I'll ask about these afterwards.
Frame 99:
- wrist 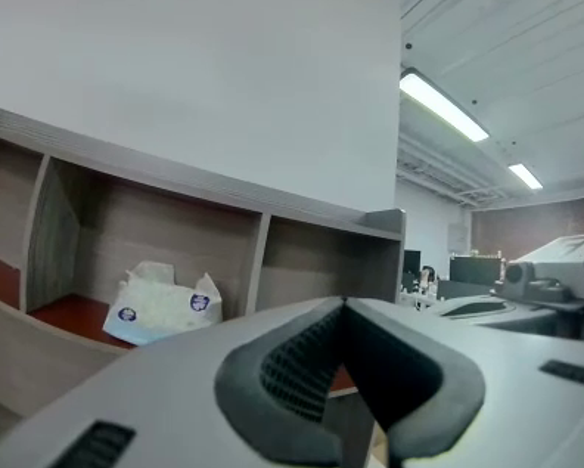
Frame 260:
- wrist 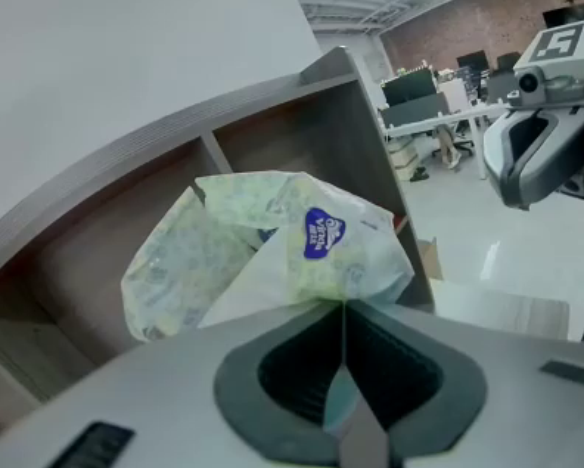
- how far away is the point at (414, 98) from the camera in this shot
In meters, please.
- 1.86 m
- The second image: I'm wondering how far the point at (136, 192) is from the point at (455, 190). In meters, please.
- 2.71 m
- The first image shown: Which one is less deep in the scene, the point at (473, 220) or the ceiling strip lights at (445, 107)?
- the ceiling strip lights at (445, 107)
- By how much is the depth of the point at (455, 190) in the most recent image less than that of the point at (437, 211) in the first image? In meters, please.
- 2.06 m
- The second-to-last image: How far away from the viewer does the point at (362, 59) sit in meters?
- 0.50 m
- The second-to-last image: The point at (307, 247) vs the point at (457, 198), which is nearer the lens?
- the point at (307, 247)
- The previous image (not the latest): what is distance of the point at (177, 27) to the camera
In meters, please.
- 0.35 m
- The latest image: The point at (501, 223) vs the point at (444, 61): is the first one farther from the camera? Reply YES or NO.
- NO
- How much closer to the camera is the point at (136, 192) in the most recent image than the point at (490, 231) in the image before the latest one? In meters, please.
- 3.64 m
